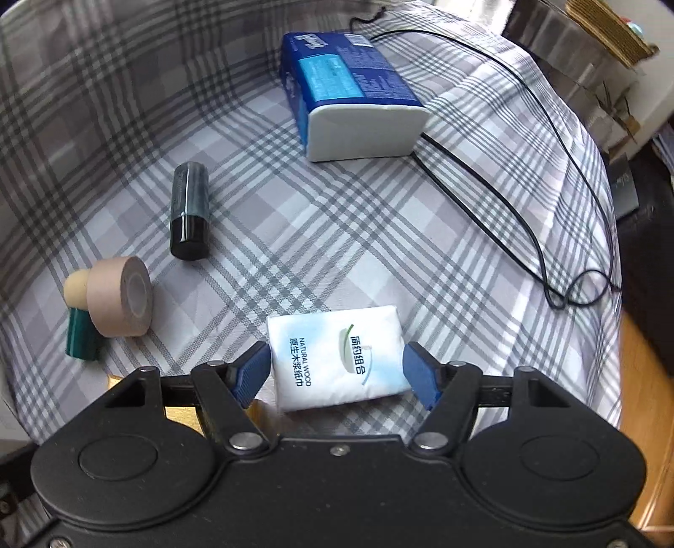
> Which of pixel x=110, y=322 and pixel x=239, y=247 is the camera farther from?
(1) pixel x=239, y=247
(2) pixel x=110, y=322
1
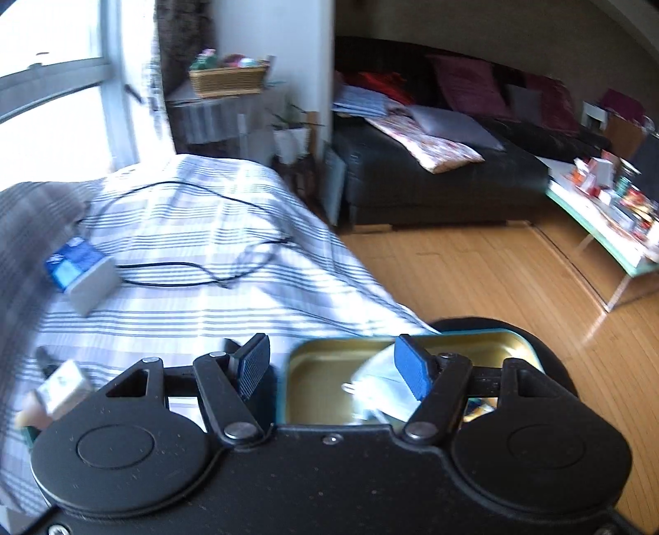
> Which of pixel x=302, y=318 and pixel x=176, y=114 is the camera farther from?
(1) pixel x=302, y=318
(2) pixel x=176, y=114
2
